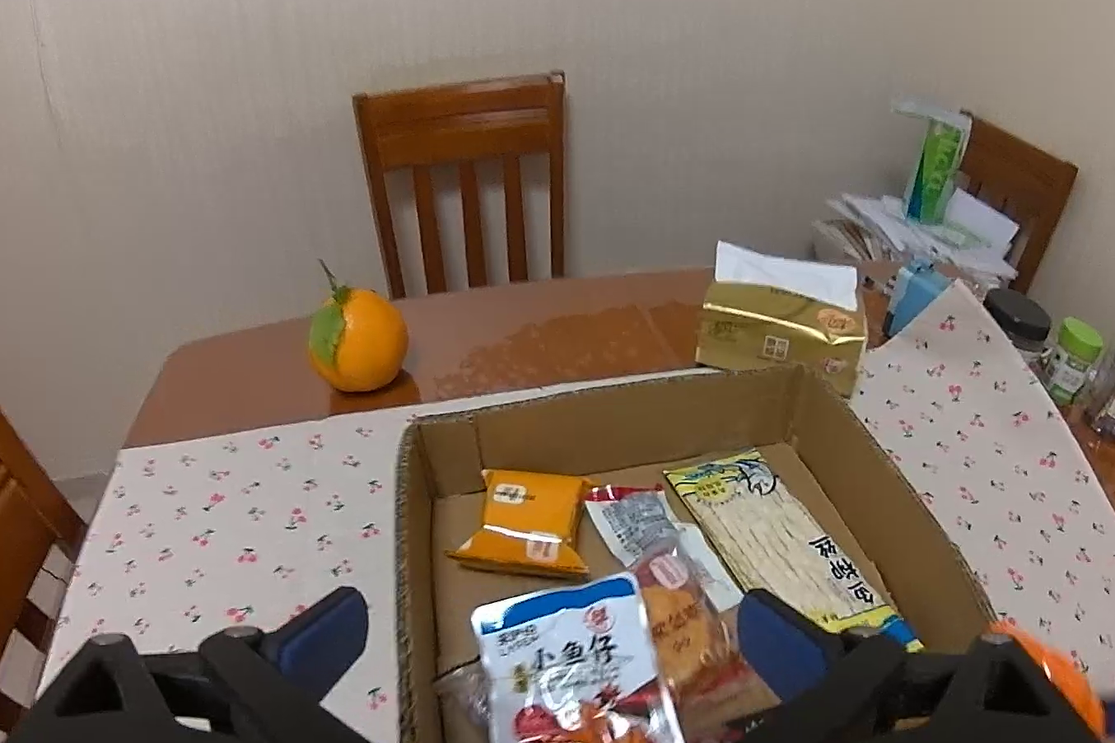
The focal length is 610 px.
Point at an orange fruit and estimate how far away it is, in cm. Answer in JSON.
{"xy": [356, 342], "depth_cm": 43.1}
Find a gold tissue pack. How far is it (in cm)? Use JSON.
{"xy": [783, 334], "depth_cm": 43.2}
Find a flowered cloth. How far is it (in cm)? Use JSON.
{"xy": [231, 507], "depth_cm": 37.7}
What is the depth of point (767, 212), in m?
1.265
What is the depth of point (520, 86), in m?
0.954
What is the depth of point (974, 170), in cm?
109.6
